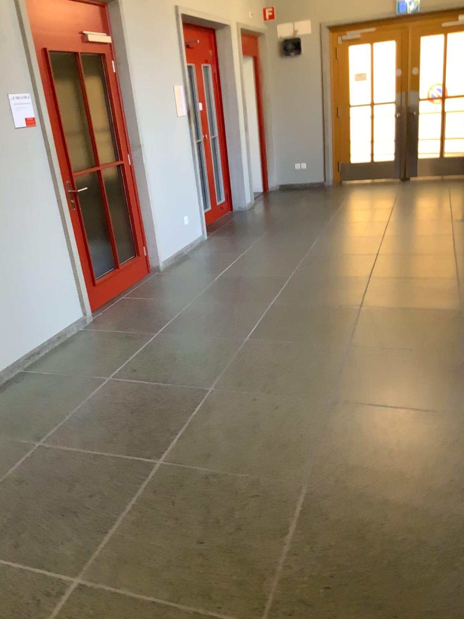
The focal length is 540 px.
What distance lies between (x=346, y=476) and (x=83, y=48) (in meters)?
3.79

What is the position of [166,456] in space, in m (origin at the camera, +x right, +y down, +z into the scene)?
(-0.31, 0.70, 2.54)

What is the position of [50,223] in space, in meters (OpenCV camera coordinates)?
(-1.31, -0.62, 3.86)

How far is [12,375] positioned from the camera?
3.46m

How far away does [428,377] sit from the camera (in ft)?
9.68

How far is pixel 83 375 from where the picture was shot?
11.1 ft

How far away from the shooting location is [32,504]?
2.32m

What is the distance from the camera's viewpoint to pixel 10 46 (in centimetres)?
340

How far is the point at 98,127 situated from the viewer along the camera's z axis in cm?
453

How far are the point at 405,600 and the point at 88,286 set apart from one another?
3310 millimetres

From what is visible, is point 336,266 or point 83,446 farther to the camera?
point 336,266

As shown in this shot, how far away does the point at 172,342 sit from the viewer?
3.74 meters

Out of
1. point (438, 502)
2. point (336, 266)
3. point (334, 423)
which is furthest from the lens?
point (336, 266)

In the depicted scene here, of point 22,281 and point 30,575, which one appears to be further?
point 22,281

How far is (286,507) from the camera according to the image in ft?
7.08

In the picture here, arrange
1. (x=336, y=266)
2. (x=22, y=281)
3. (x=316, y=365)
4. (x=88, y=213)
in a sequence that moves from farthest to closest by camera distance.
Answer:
(x=336, y=266), (x=88, y=213), (x=22, y=281), (x=316, y=365)

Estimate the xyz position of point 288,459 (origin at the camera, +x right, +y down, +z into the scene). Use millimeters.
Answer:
(257, 678, 2438)

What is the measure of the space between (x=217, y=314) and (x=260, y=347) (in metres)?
0.71

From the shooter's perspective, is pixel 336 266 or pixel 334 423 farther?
pixel 336 266

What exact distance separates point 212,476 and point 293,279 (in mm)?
2639

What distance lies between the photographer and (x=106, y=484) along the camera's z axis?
2389mm

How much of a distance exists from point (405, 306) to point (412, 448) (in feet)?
5.55

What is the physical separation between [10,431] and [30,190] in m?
1.66
